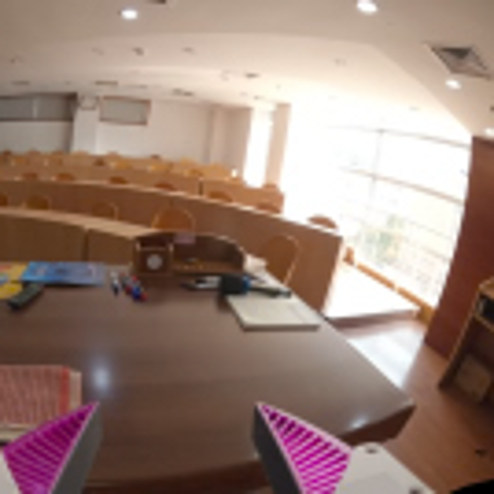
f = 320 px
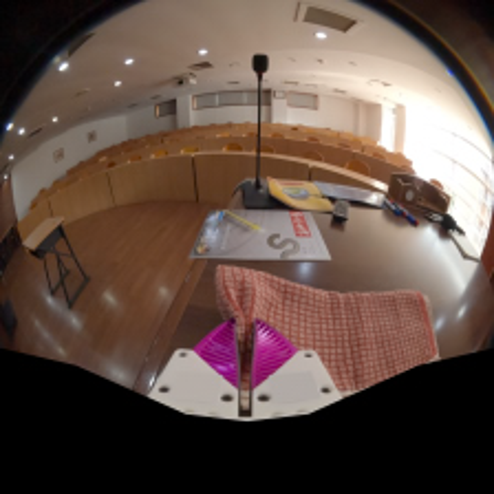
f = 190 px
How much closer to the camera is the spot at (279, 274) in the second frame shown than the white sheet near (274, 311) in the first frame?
0.65 meters
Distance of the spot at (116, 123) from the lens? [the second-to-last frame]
Approx. 6.72 meters
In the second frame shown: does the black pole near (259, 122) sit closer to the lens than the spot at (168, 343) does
No
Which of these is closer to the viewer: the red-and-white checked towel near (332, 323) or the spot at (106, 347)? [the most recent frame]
The red-and-white checked towel near (332, 323)
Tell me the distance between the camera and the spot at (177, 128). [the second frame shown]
Approx. 5.92 meters
